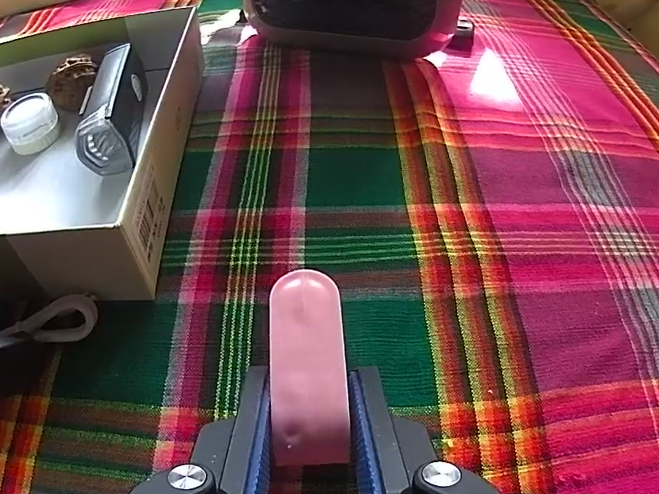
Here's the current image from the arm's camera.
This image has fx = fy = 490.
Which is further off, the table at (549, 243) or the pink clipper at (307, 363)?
table
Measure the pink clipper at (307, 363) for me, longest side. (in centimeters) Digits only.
4.7
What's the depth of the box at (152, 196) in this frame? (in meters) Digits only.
0.150
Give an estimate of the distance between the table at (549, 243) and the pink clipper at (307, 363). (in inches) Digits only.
4.1
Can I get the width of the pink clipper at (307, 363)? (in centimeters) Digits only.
1.7
